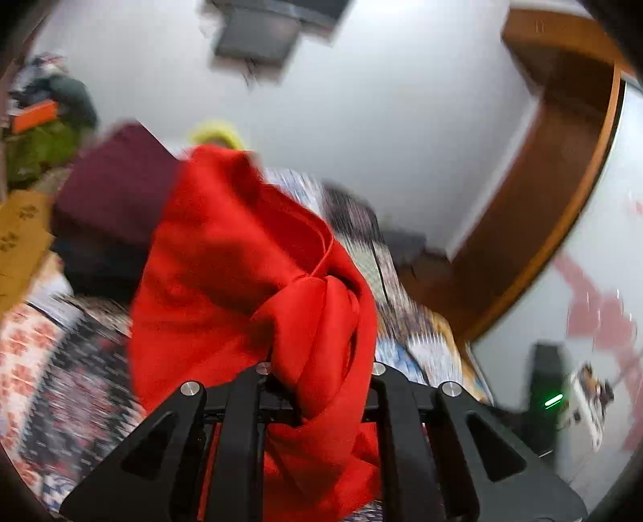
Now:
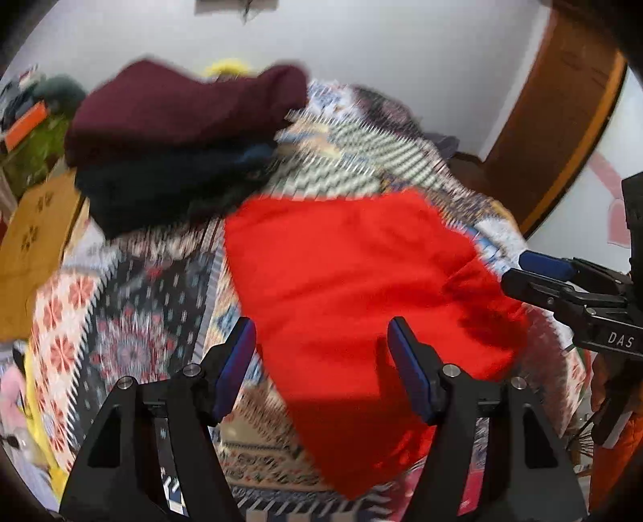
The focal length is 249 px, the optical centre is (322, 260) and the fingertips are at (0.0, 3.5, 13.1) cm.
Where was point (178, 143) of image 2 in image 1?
[141, 241]
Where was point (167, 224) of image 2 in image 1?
[123, 302]
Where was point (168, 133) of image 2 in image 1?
[134, 232]
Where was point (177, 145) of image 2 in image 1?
[140, 243]
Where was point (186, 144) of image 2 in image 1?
[147, 243]
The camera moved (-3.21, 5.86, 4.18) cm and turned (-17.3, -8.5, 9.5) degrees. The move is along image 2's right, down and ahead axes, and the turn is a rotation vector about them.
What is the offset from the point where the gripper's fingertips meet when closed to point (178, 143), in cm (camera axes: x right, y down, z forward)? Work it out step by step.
Match in image 1: (141, 241)
Lens distortion: too large to triangulate
Depth by eye ≈ 18.6 cm
Right of the camera ≈ -13.6 cm
Down from the camera ≈ -11.0 cm
From the fingertips = (right, down, depth) − fingertips = (-13.6, -11.0, 18.6) − (0.0, 3.5, 13.1) = (-13.6, -14.5, 5.5) cm
Between the fingers? no
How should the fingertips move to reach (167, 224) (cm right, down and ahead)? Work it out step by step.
Match in image 1: (123, 302)
Lens distortion: too large to triangulate
Depth by eye ≈ 26.8 cm
Right of the camera ≈ -19.6 cm
Down from the camera ≈ -4.5 cm
From the fingertips = (right, down, depth) − fingertips = (-19.6, -4.5, 26.8) − (0.0, 3.5, 13.1) = (-19.6, -8.0, 13.7) cm
Between the fingers? no
